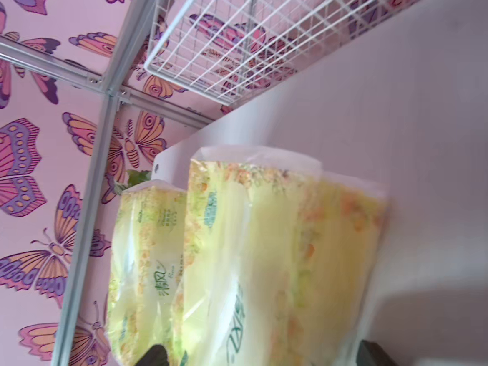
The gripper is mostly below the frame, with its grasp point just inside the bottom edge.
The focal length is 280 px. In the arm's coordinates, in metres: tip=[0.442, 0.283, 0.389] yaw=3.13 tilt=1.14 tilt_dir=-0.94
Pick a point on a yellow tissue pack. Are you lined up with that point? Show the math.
Yellow tissue pack: pixel (149, 223)
Where the gripper would land if lowered straight down: (265, 361)
Gap right in the picture ~ -0.122 m
Gap up in the picture ~ 0.070 m
Picture right, in the arm's axes = (cos(yaw), sin(yaw)) = (cos(3.13), sin(3.13)) = (-1.000, 0.012)
Picture up, in the arm's axes = (-sin(yaw), cos(yaw)) = (-0.012, -1.000)
Move = gap right * picture right + gap up * picture up = -0.122 * (-1.000, 0.012) + 0.070 * (-0.012, -1.000) = (0.121, -0.071) m
Target = tip + move = (0.442, 0.283) + (0.121, -0.071) = (0.563, 0.212) m
Length of the move = sqrt(0.121**2 + (-0.071)**2) = 0.140 m
Lined up (within 0.02 m)? 0.140 >= 0.02, so no
